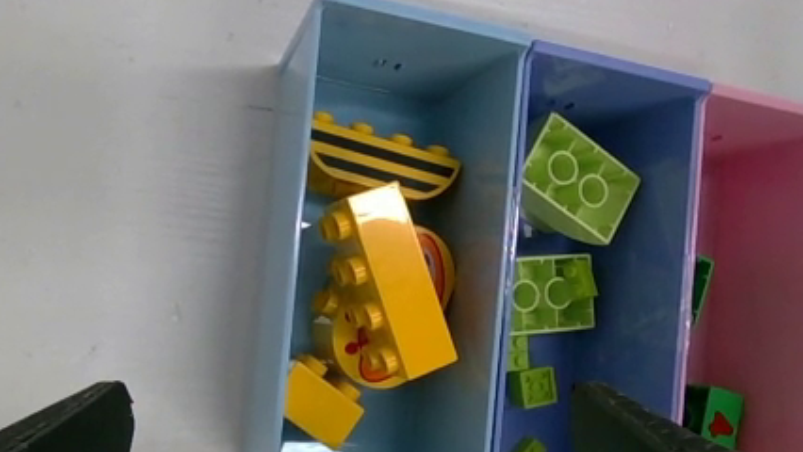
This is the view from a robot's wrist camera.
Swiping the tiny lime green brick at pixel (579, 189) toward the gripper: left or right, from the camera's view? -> left
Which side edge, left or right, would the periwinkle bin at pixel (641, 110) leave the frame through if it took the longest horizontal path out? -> left
